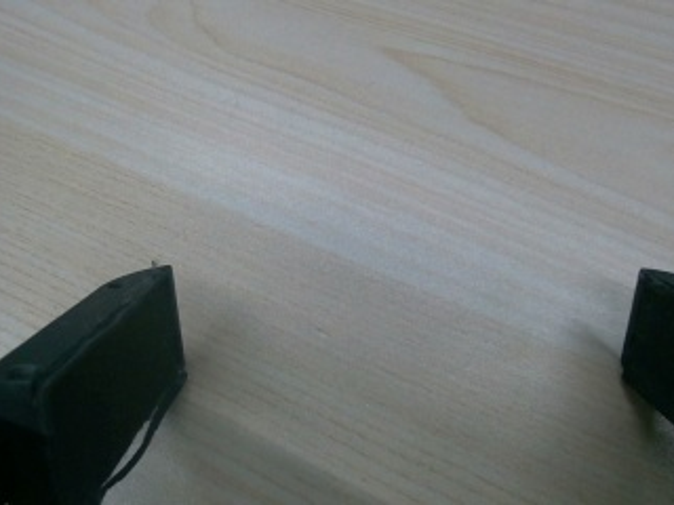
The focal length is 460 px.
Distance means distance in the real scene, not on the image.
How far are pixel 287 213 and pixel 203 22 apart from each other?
80mm

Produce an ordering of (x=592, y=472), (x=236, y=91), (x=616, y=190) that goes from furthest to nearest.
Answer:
(x=236, y=91)
(x=616, y=190)
(x=592, y=472)

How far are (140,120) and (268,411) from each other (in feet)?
0.291

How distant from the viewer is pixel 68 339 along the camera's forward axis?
0.198ft

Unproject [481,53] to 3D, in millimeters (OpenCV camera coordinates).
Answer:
(44, -61, 137)

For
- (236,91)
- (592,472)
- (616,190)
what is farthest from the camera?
(236,91)

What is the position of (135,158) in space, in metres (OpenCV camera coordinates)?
(-0.053, -0.025, 0.124)

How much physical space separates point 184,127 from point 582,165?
0.108 metres

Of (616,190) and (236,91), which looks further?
(236,91)

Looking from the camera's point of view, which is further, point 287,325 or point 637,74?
point 637,74

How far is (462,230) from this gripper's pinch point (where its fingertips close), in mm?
20

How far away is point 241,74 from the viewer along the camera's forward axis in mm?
137

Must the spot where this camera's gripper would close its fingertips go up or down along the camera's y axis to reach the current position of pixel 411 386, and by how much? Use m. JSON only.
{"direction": "down", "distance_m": 0.021}

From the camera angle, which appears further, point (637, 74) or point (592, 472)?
point (637, 74)

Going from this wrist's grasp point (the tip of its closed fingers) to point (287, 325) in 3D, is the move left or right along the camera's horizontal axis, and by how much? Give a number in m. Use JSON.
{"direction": "left", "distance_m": 0.025}

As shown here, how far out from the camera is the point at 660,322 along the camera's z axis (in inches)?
2.83

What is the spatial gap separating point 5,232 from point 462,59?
132mm

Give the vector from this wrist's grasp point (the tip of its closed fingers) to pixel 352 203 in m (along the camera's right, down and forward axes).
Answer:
(-0.010, -0.019, 0.003)

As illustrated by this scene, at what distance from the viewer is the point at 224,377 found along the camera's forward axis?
0.097m

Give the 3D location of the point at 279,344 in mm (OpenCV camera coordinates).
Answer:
(-12, 20, 99)

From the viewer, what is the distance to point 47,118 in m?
0.132

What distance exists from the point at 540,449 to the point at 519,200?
5.8 cm

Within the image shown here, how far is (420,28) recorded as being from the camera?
0.471 feet

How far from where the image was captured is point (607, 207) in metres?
0.111

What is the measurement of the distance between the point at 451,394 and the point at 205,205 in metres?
0.074

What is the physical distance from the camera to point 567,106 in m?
0.126

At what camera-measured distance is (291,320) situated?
10.2 cm
